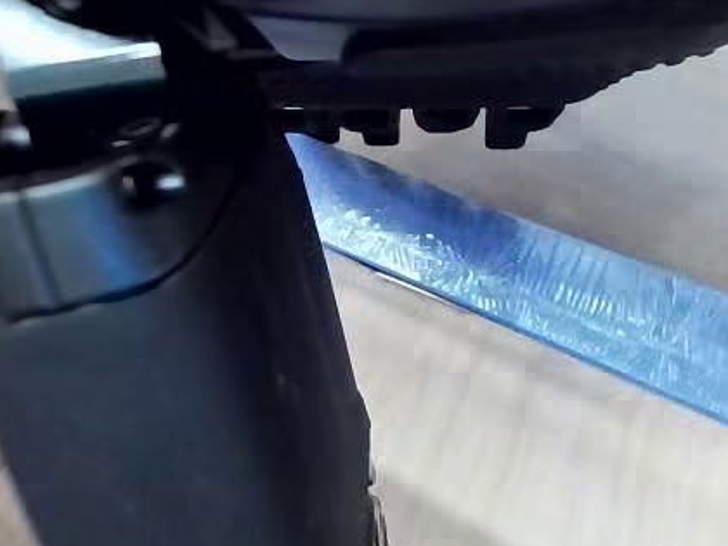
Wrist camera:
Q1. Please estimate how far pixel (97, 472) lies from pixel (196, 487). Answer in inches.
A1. 0.4

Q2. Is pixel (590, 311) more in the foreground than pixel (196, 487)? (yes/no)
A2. no

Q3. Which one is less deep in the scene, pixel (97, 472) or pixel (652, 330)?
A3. pixel (97, 472)

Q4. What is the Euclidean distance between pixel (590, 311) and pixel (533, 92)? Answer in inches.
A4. 2.3

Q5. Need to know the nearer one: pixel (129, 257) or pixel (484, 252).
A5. pixel (129, 257)

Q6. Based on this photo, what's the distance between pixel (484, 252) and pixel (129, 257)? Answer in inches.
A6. 3.5

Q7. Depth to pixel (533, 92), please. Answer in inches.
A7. 3.0

